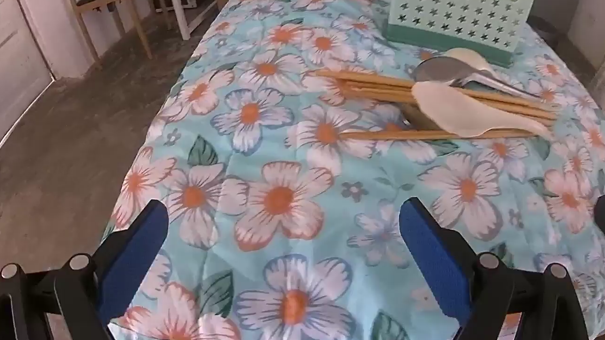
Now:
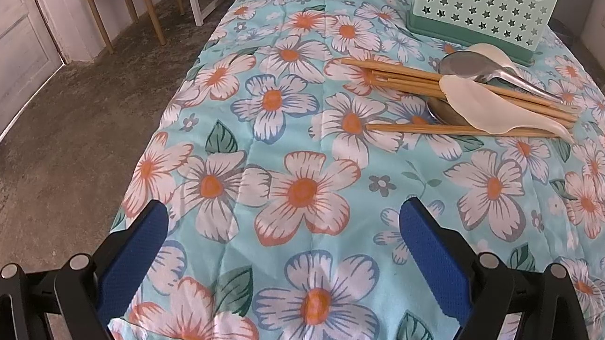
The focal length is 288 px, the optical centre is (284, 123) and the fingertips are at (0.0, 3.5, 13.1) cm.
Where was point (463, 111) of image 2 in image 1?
[435, 116]
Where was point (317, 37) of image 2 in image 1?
[294, 50]
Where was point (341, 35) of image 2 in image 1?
[317, 48]
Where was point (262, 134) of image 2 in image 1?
[241, 147]
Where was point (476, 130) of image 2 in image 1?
[450, 134]
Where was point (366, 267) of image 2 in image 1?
[340, 269]
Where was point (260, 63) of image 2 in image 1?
[239, 78]
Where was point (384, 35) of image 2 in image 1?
[359, 45]
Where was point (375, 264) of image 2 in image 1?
[348, 266]
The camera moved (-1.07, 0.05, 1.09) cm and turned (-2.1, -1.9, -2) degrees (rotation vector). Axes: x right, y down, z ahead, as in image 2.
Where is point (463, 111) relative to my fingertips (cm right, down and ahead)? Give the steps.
In image 1: (435, 116)
Lens distortion: too large to triangulate
Depth by eye ≈ 19.3 cm
Right of the camera ≈ 13.9 cm
Down from the camera ≈ -0.9 cm
Offset = (right, down, depth) - fingertips = (13.9, -0.9, 19.3) - (0.0, 3.5, 13.1) = (13.9, -4.4, 6.2) cm
Would the fingertips close on that exact spot? no
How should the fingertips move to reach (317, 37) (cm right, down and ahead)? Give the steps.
In image 1: (294, 50)
Lens distortion: too large to triangulate
Depth by eye ≈ 27.5 cm
Right of the camera ≈ 3.3 cm
Down from the camera ≈ -8.5 cm
Offset = (right, down, depth) - fingertips = (3.3, -8.5, 27.5) - (0.0, 3.5, 13.1) = (3.3, -12.0, 14.4) cm
Would the fingertips close on that exact spot? no
